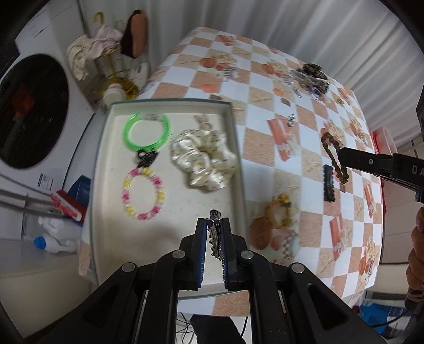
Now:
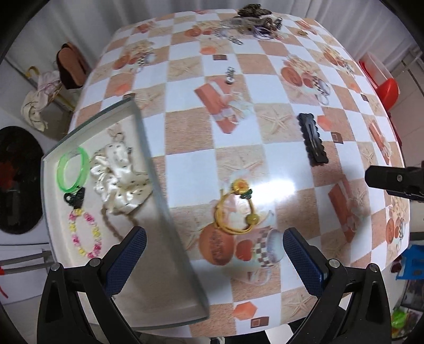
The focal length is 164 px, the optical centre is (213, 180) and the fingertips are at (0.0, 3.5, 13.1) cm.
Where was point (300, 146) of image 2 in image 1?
[321, 185]
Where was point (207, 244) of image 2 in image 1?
[255, 231]
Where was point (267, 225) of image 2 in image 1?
[293, 229]
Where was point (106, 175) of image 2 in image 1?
[201, 153]
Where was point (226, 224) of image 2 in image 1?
[271, 220]
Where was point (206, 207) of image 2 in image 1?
[261, 205]
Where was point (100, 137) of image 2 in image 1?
[185, 118]
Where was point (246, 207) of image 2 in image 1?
[284, 213]
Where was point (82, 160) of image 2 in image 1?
[165, 128]
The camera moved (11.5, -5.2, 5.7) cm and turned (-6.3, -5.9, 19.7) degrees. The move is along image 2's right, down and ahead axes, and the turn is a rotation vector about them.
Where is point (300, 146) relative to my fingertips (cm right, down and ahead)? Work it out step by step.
Same point in image 1: (321, 185)
Lens distortion: too large to triangulate
Depth by eye ≈ 20.3 cm
Right of the camera ≈ 12.1 cm
Down from the camera ≈ -4.8 cm
From the fingertips = (right, down, depth) − fingertips = (12.1, -4.8, 20.3) − (0.0, 3.5, 13.1) = (12.1, -8.3, 7.2) cm
Between the fingers? no
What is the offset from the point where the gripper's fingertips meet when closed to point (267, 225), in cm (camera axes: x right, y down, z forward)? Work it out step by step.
Same point in image 1: (293, 229)
Lens distortion: too large to triangulate
Depth by eye ≈ 18.5 cm
Right of the camera ≈ 6.5 cm
Down from the camera ≈ 5.4 cm
From the fingertips = (right, down, depth) − fingertips = (6.5, 5.4, 18.5) − (0.0, 3.5, 13.1) = (6.5, 1.9, 5.4) cm
Between the fingers? no
